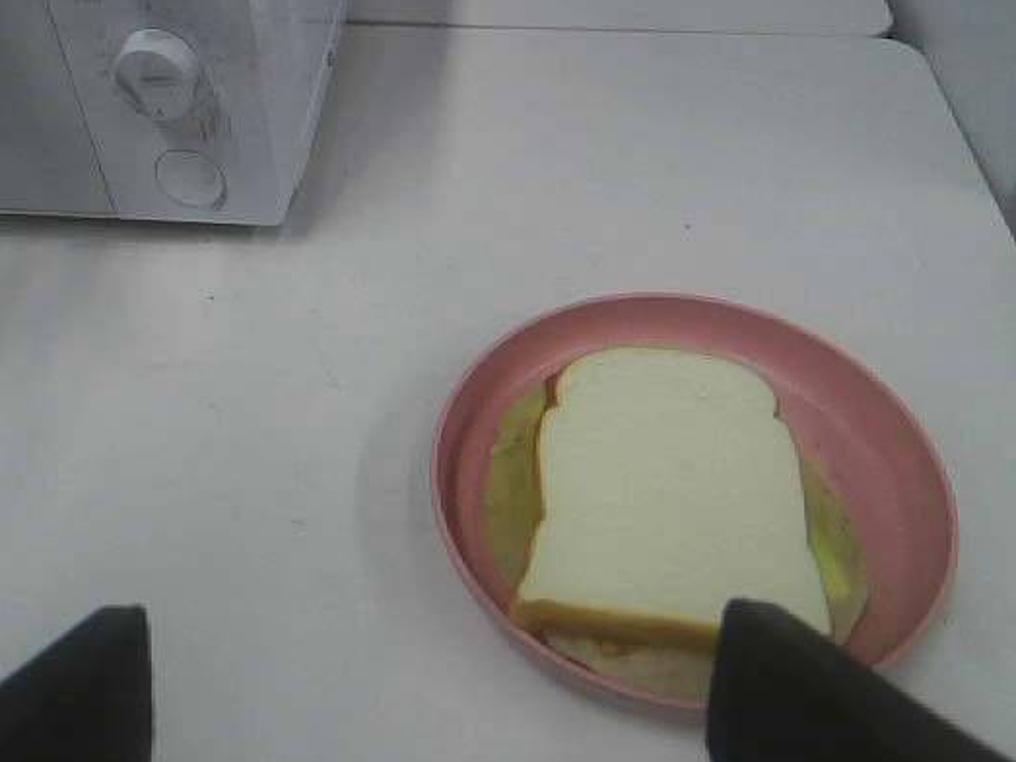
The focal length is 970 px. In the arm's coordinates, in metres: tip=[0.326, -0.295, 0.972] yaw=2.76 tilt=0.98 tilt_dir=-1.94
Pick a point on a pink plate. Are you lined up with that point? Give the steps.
Pink plate: pixel (847, 420)
Spot straight below the gripper: below the image
Error right in the image: about 0.189 m
Error up in the image: about 0.207 m
Image right, in the arm's axes = (cos(yaw), sin(yaw)) = (cos(2.76), sin(2.76)) = (-0.928, 0.372)
Image up, in the arm's axes = (-sin(yaw), cos(yaw)) = (-0.372, -0.928)
Move = error right * image right + error up * image up = 0.189 * (-0.928, 0.372) + 0.207 * (-0.372, -0.928) = (-0.252, -0.122) m
Target = tip + move = (0.326, -0.295) + (-0.252, -0.122) = (0.074, -0.417) m
Length of the move = sqrt((-0.252)^2 + (-0.122)^2) = 0.280 m
Lined up (within 0.02 m)? 0.280 >= 0.02, so no
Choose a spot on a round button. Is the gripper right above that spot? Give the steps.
Round button: pixel (187, 175)
Spot straight below the gripper: below the image
Error right in the image: about -0.122 m
Error up in the image: about 0.350 m
Image right, in the arm's axes = (cos(yaw), sin(yaw)) = (cos(2.76), sin(2.76)) = (-0.928, 0.372)
Image up, in the arm's axes = (-sin(yaw), cos(yaw)) = (-0.372, -0.928)
Move = error right * image right + error up * image up = -0.122 * (-0.928, 0.372) + 0.350 * (-0.372, -0.928) = (-0.017, -0.370) m
Target = tip + move = (0.326, -0.295) + (-0.017, -0.370) = (0.309, -0.665) m
Length of the move = sqrt((-0.017)^2 + (-0.370)^2) = 0.370 m
Lined up (within 0.02 m)? 0.370 >= 0.02, so no
